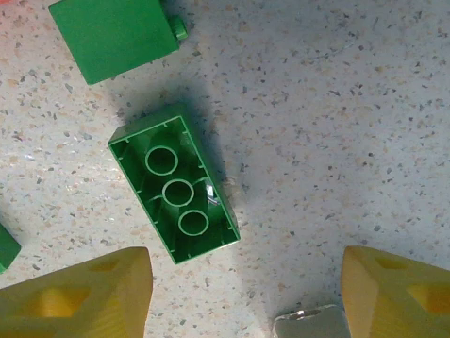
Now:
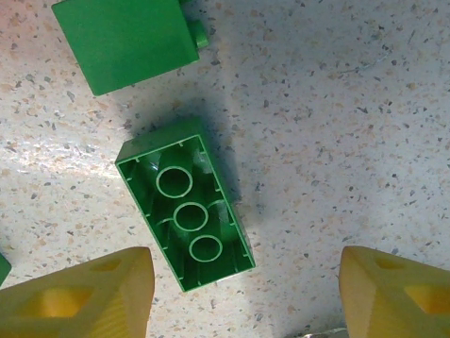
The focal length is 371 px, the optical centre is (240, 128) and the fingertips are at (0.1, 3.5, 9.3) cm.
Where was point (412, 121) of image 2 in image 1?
[383, 102]
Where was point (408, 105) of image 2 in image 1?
[378, 87]
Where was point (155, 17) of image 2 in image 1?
[138, 13]
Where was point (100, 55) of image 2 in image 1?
[92, 49]
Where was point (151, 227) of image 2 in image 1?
[143, 203]
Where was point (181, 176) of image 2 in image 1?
[168, 155]
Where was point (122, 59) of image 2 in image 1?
[111, 53]
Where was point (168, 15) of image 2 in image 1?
[150, 12]
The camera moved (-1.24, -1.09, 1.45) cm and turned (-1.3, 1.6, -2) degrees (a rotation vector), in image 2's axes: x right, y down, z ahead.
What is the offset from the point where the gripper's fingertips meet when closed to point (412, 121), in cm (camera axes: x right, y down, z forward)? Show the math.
Same point in image 1: (383, 102)
Lens distortion: small
Corrected for the turn = (383, 102) rotated by (1.3, -1.6, 2) degrees = (372, 99)
Parallax in x = 372 - 412 = -40 px
Pixels from centre = 372 - 240 = 132 px
Depth = (focal length · move right - pixels from centre · move ahead) / parallax = (371 · (-1.24) - 132 · 1.45) / (-40) = (-460.04 - 191.4) / (-40) = -651.44 / (-40) = 16.3 cm
Right of the camera = (x - centre x) · depth / focal length = (412 - 240) · 16.3 / 371 = 7.6 cm
Down from the camera = (y - centre y) · depth / focal length = (121 - 128) · 16.3 / 371 = -0.3 cm
Offset = (right, down, depth) - fingertips = (7.6, -0.3, 16.3) - (0.1, 3.5, 9.3) = (7.5, -3.8, 7.0) cm
Is that point where the fingertips would close? no
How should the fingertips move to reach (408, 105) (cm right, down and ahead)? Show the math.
Same point in image 1: (378, 87)
Lens distortion: small
Corrected for the turn = (378, 87) rotated by (1.3, -1.6, 2) degrees = (368, 84)
Parallax in x = 368 - 408 = -40 px
Pixels from centre = 368 - 240 = 128 px
Depth = (focal length · move right - pixels from centre · move ahead) / parallax = (371 · (-1.24) - 128 · 1.45) / (-40) = (-460.04 - 185.6) / (-40) = -645.64 / (-40) = 16.1 cm
Right of the camera = (x - centre x) · depth / focal length = (408 - 240) · 16.1 / 371 = 7.3 cm
Down from the camera = (y - centre y) · depth / focal length = (105 - 128) · 16.1 / 371 = -1.0 cm
Offset = (right, down, depth) - fingertips = (7.3, -1.0, 16.1) - (0.1, 3.5, 9.3) = (7.2, -4.5, 6.8) cm
Is that point where the fingertips would close? no
